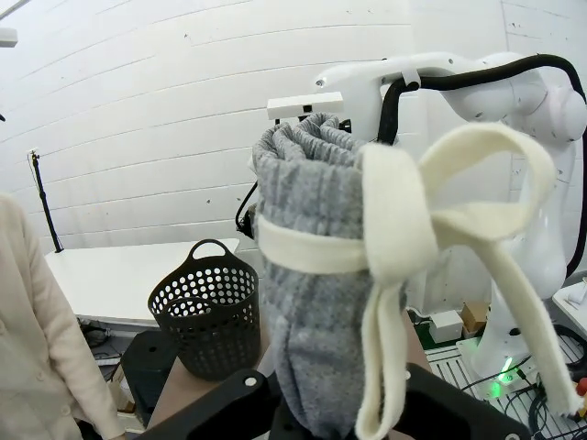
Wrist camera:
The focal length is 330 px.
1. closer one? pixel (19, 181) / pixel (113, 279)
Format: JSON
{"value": "pixel (113, 279)"}
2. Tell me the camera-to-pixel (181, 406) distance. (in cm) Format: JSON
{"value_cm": 59}
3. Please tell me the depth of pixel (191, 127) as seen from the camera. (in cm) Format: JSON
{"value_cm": 163}
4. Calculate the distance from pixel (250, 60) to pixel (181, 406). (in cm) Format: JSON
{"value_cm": 152}
